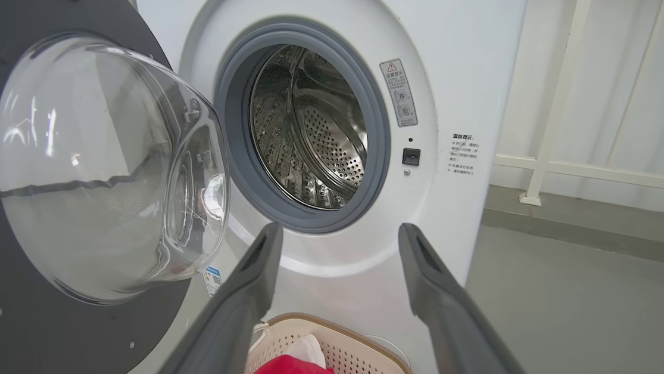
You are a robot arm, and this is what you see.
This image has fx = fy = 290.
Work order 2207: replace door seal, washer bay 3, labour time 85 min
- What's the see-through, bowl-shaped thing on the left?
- Glass of the washer door
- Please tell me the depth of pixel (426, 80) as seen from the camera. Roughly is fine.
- approx. 330 mm
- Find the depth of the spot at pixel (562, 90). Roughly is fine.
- approx. 904 mm
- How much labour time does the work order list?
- 85 min
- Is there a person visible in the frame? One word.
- No
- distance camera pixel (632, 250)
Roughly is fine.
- approx. 954 mm
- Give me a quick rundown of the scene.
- A white front-loading washing machine stands with its door swung open to the left, showing an empty-looking metal drum. Two grey gripper fingers reach in from the bottom, above a light-coloured basket holding red and white items. The floor on the right is grey, with a white wall or panel and white bars behind it.
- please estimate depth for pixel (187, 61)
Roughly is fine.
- approx. 491 mm
